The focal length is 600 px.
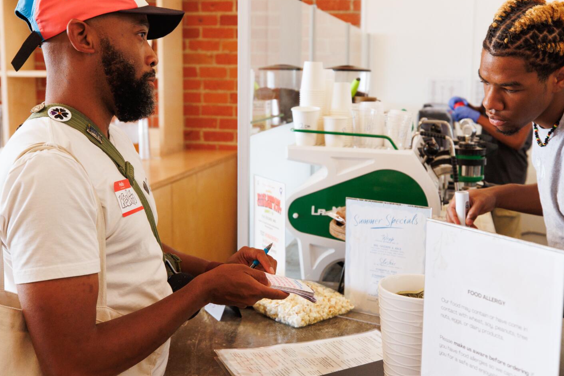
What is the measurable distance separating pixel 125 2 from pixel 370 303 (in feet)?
2.95

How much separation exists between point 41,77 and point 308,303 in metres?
3.39

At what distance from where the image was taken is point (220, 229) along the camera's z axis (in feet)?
13.1

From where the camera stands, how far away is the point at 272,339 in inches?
53.9

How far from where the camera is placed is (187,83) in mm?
4329

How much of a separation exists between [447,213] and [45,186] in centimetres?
111

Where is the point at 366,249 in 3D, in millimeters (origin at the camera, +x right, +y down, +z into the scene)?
(211, 153, 1486)

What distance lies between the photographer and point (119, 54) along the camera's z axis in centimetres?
112

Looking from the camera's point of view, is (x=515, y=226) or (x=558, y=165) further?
(x=515, y=226)

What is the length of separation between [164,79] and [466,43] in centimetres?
206

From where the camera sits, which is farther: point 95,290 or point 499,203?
point 499,203

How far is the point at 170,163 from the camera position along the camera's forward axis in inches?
146

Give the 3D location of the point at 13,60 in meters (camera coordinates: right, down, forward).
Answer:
(-0.50, -0.24, 1.14)

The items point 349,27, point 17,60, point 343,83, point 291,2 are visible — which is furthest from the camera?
point 349,27

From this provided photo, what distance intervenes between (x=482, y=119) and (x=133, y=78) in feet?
8.84

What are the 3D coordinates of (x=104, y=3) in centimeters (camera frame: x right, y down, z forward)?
(-32, -33, 107)

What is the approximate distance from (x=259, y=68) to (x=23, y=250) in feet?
4.48

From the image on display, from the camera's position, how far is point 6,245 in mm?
967

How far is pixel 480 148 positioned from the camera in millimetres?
2089

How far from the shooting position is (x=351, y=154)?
191 centimetres

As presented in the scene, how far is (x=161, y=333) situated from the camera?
3.31ft

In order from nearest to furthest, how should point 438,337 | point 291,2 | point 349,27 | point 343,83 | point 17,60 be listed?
1. point 438,337
2. point 17,60
3. point 343,83
4. point 291,2
5. point 349,27
